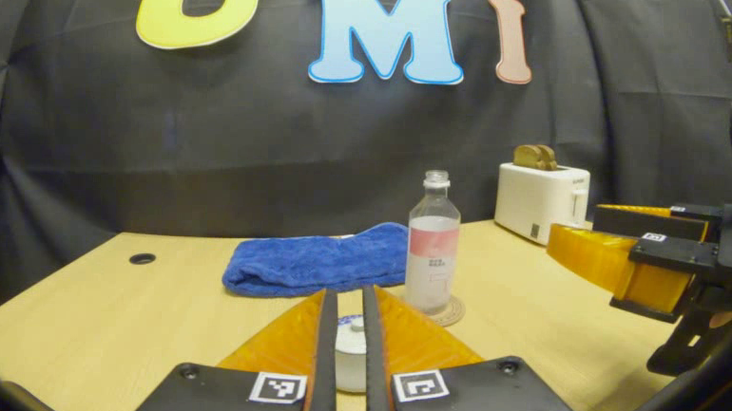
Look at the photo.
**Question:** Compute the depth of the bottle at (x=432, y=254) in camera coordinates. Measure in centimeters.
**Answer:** The camera is 34.4cm from the bottle at (x=432, y=254).

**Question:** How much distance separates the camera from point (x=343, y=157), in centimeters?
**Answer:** I'd say 67.2cm.

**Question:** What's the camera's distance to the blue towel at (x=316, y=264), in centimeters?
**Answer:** It's 48.9cm away.

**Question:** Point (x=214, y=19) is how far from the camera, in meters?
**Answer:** I'd say 0.498m.

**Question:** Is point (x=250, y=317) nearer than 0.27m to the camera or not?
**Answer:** No.

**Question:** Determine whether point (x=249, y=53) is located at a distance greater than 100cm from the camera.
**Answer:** No.

